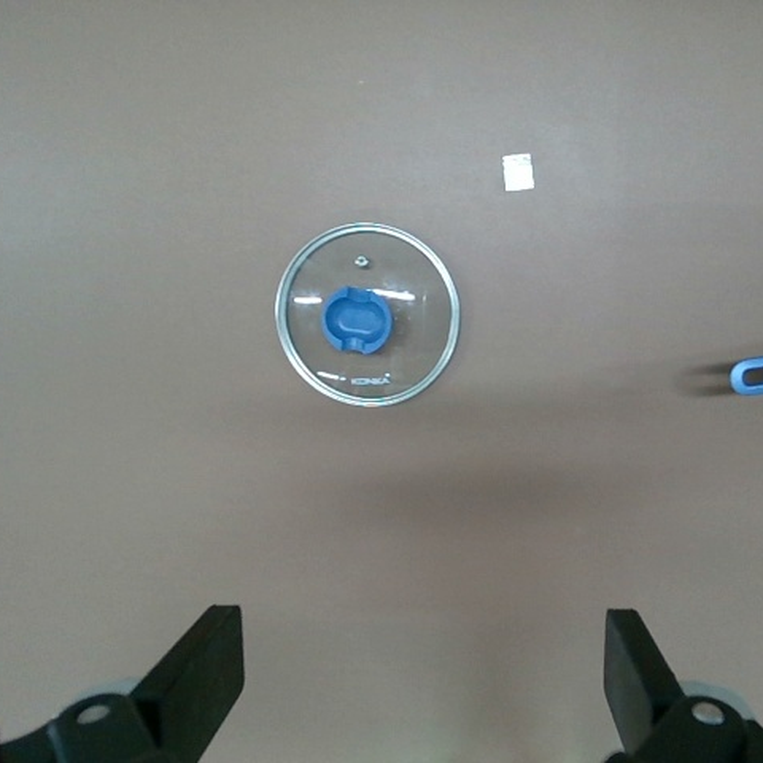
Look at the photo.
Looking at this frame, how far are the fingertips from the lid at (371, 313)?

approximately 0.409 m

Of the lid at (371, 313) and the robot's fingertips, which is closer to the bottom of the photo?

the robot's fingertips

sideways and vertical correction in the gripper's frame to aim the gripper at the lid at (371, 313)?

left by 0.074 m and up by 0.094 m

